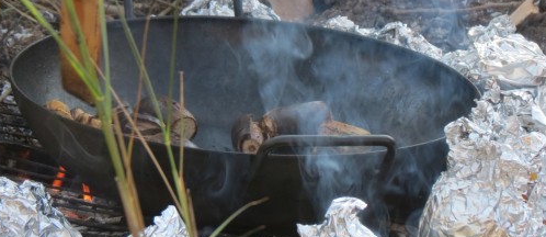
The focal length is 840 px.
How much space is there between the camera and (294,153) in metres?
2.14

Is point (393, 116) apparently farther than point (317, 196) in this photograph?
Yes

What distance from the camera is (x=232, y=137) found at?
2368 mm

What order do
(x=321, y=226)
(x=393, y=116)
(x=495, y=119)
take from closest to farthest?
(x=321, y=226) < (x=495, y=119) < (x=393, y=116)

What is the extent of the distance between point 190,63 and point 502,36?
3.54 ft

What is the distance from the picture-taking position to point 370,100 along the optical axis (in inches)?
104

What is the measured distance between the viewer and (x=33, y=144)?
100 inches

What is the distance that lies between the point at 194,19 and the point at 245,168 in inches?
36.2

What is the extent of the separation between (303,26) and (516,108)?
2.35 feet

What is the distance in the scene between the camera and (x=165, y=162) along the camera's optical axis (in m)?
1.93

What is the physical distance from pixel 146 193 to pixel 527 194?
3.08 feet

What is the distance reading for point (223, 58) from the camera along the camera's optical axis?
8.95 feet

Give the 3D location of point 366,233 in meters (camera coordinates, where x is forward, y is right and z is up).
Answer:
(1.76, 0.20, -0.24)

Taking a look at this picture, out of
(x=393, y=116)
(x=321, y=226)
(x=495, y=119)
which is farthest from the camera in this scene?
(x=393, y=116)

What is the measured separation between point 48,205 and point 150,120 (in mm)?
383

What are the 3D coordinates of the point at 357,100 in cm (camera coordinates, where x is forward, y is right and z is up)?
(269, 27, 6)

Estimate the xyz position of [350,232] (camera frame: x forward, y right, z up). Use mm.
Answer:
(1737, 160, -236)

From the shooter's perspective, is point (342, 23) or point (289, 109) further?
point (342, 23)

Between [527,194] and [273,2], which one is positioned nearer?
[527,194]

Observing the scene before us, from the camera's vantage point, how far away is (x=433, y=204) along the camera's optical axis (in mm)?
2028

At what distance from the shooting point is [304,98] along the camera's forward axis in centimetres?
276

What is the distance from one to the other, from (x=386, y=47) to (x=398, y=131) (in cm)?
26

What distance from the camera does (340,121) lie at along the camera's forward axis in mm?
2682
